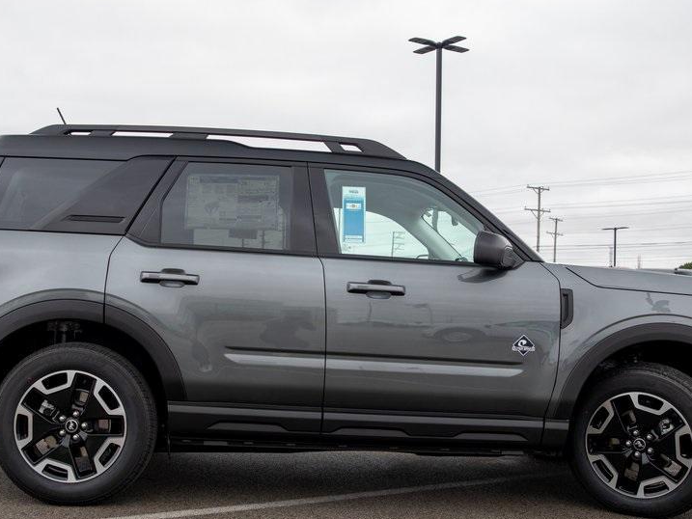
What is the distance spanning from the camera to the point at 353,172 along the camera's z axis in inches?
202

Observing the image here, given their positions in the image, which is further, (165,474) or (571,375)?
(165,474)

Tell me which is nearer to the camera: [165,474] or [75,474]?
[75,474]

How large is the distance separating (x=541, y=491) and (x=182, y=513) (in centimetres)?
212

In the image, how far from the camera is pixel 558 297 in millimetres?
4853

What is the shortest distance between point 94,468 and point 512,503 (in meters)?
2.26

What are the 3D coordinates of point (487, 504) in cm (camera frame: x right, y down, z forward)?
(78, 135, 507)

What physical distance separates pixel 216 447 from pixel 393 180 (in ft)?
5.70

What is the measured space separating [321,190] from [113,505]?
2003mm

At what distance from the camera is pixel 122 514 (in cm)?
466

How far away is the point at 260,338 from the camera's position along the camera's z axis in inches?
188

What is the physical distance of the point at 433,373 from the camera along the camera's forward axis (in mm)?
4737

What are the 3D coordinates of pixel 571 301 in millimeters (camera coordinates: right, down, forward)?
(1195, 222, 4864)

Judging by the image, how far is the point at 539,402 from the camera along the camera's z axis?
15.7ft

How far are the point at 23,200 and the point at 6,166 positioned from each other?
23cm

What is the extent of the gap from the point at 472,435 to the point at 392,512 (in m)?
0.58

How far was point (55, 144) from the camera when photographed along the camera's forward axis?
202 inches

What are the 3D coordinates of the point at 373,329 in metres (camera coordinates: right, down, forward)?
(0.14, 0.36, 4.75)

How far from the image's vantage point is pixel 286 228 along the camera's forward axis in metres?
4.97

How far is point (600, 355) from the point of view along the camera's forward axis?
4.82 metres

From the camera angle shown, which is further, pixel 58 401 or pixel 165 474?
pixel 165 474
